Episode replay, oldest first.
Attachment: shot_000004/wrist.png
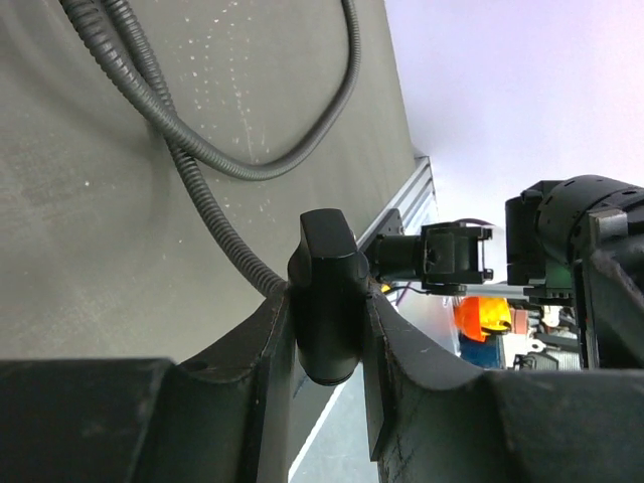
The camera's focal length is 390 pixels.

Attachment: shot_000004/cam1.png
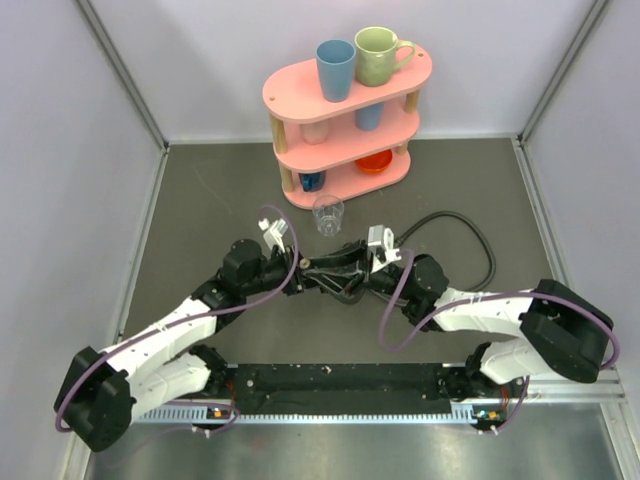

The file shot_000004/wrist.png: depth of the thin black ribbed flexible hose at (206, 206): 25.4 centimeters.
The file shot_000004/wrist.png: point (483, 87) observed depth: 65.5 centimeters.
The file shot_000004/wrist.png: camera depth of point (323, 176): 45.0 centimeters.
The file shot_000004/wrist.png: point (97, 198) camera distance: 23.2 centimeters.
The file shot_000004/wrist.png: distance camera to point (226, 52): 32.4 centimeters.
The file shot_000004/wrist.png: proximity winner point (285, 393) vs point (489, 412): Point (489, 412).
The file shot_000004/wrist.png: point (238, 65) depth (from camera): 33.6 centimeters.
